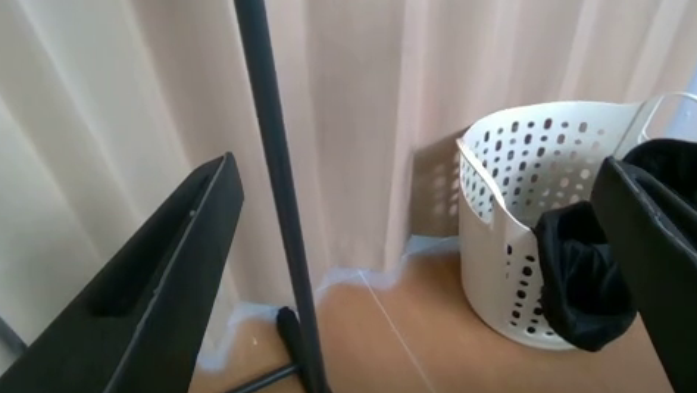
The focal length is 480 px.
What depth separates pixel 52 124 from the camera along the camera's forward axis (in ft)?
1.822

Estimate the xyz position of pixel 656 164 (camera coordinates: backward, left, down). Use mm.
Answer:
(-736, -497, -52)

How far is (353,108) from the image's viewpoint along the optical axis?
75.0 cm

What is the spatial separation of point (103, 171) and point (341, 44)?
0.347m

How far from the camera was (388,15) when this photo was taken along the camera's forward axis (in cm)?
63.8

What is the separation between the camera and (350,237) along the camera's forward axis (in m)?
0.955

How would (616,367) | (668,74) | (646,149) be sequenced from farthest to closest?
(668,74)
(616,367)
(646,149)

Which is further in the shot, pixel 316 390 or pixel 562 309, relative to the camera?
pixel 316 390

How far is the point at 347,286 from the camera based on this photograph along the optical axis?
103.3 cm

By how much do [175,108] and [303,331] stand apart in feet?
1.121

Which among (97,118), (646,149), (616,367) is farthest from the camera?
(616,367)

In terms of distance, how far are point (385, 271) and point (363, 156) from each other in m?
0.302

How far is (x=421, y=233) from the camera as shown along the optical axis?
3.488 feet

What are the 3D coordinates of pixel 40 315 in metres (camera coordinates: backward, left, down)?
(-0.688, 0.417, 0.162)

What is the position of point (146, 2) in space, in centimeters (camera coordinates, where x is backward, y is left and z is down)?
(-55.7, 22.5, -21.8)

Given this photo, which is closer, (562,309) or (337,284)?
(562,309)

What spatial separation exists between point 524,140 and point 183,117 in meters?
0.651

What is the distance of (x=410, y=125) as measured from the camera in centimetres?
80.5

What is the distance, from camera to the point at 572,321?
59.7 cm

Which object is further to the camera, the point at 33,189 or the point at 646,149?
the point at 646,149

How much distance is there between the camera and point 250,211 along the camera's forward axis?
0.768m

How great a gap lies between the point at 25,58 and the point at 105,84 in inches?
3.00

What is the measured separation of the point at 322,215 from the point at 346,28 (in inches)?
14.79
